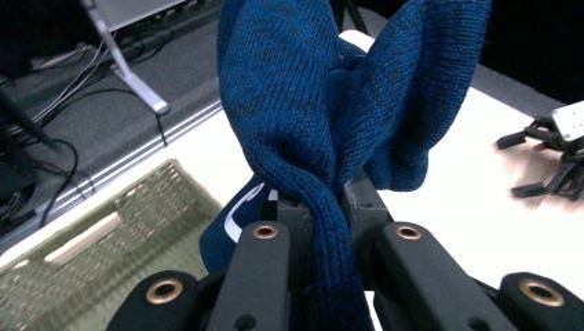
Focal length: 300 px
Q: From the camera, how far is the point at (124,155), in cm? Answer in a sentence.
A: The depth at the point at (124,155) is 134.5 cm.
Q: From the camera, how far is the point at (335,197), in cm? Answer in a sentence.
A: The depth at the point at (335,197) is 9.3 cm.
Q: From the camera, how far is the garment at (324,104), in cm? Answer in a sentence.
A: The depth at the garment at (324,104) is 9.1 cm.
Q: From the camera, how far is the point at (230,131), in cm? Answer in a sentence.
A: The depth at the point at (230,131) is 54.1 cm.
